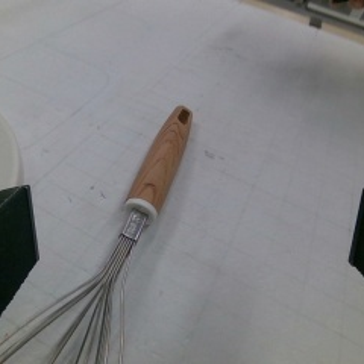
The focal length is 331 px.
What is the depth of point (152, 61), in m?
0.348
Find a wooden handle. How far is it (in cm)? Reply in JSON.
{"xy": [163, 160], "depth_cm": 21.6}
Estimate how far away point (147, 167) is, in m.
0.208
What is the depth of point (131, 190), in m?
0.196
